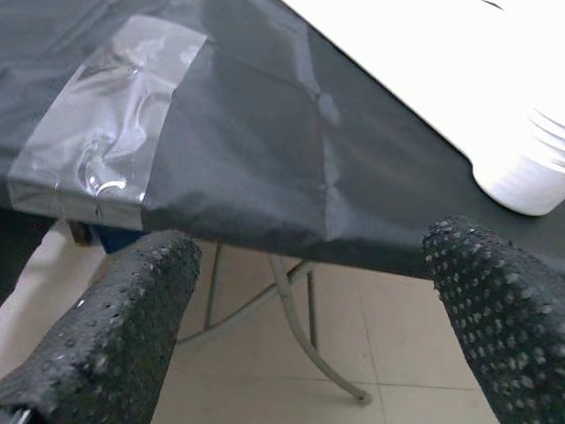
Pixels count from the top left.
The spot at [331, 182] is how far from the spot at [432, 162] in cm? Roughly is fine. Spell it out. Eleven centimetres.
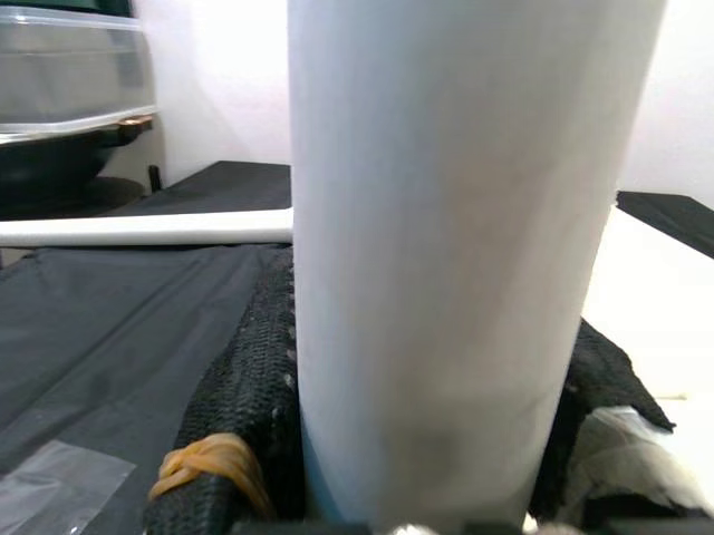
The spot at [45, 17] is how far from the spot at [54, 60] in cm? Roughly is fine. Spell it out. Five centimetres.
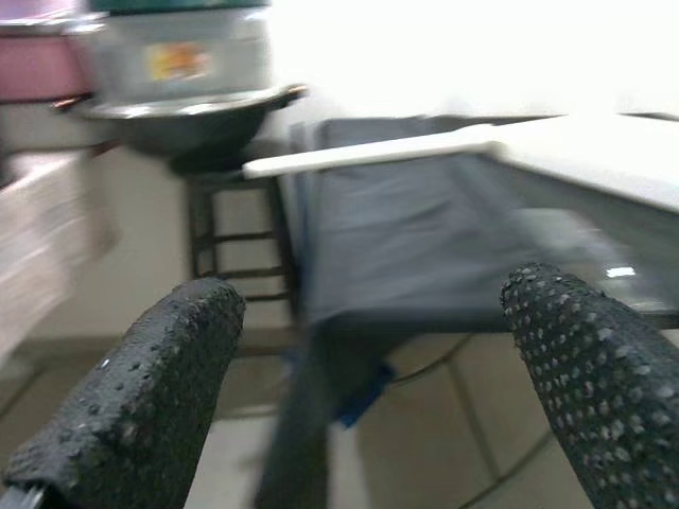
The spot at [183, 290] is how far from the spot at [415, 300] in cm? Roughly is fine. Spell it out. Twenty-eight centimetres.
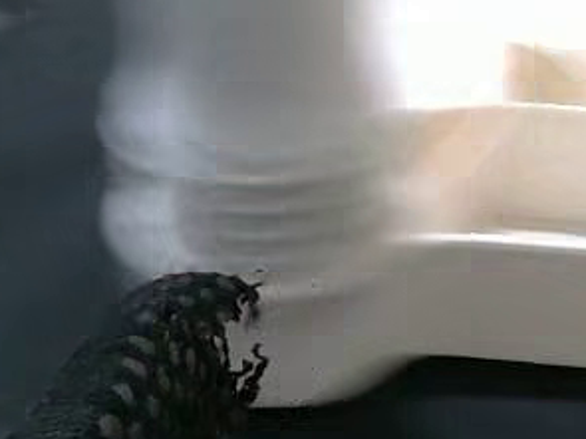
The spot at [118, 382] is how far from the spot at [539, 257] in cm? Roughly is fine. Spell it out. Nine centimetres.
